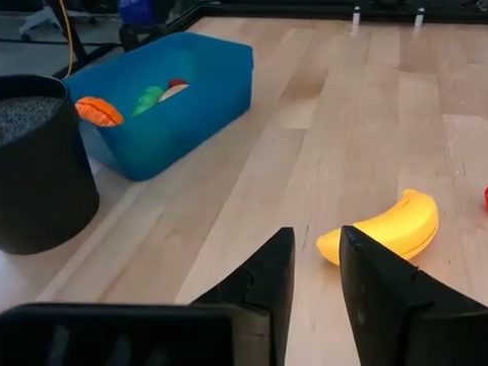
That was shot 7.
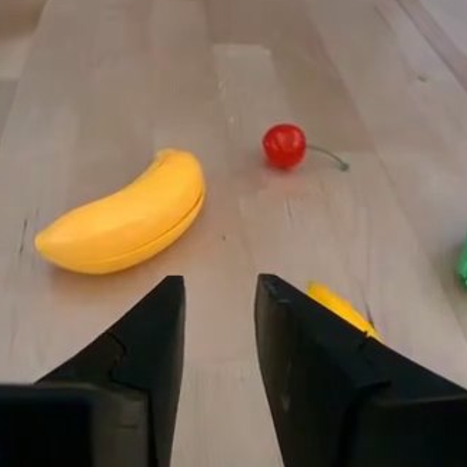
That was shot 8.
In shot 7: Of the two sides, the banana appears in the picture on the right.
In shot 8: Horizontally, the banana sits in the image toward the left.
